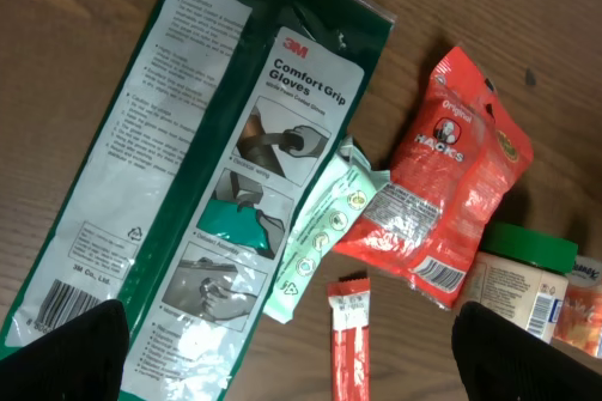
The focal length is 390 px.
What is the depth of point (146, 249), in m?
0.225
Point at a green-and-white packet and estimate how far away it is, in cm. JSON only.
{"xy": [347, 186], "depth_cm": 25.5}
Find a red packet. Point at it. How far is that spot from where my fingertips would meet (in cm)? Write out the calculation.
Where the fingertips would meet: at (283, 323), depth ≈ 9.5 cm
Red packet: at (347, 292), depth ≈ 28.4 cm
Forward = object depth - fingertip depth = 28.4 - 9.5 = 18.9 cm
Right of the fingertips ≈ 4.5 cm
Down from the fingertips ≈ 4.4 cm
Distance = sqrt(forward^2 + right^2 + down^2) = sqrt(18.9^2 + 4.5^2 + 4.4^2) = 19.9 cm
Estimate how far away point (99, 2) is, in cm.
22.8
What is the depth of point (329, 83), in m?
0.241
